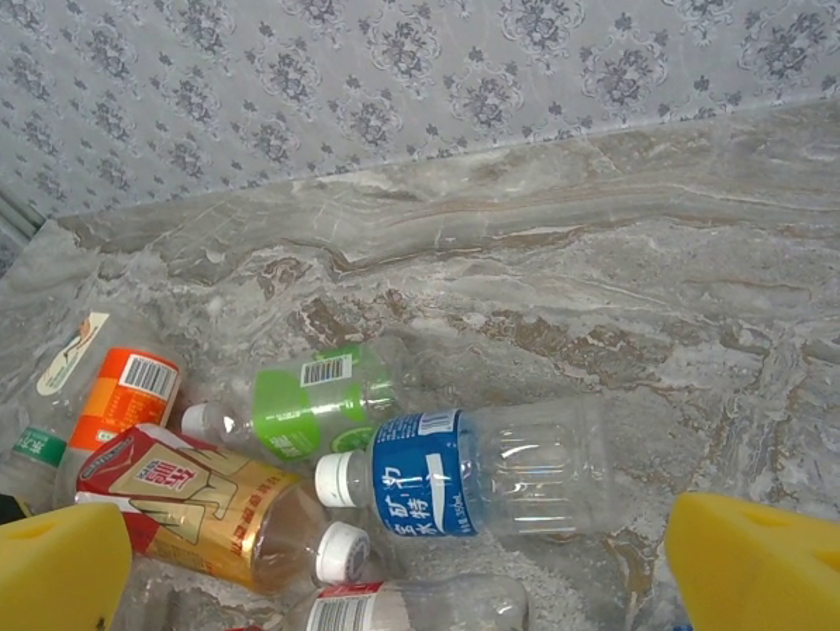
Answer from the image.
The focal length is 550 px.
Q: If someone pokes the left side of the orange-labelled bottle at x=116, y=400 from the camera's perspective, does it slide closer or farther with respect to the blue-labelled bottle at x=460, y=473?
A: closer
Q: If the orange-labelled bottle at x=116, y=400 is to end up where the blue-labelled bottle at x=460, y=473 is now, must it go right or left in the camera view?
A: right
